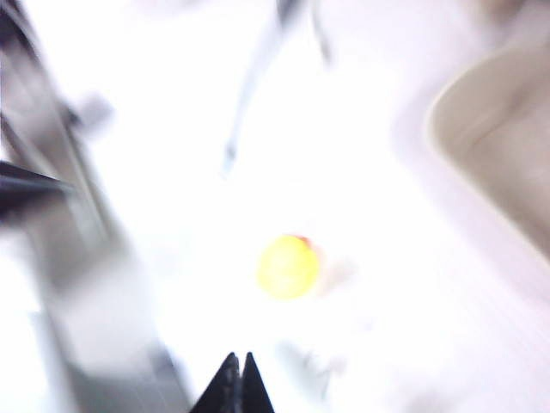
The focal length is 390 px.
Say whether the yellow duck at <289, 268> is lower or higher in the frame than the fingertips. Higher.
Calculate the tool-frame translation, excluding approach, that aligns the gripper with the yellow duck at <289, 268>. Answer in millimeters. 12 millimeters right, then 112 millimeters down.
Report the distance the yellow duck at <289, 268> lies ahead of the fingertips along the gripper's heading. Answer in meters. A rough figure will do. 0.16 meters.
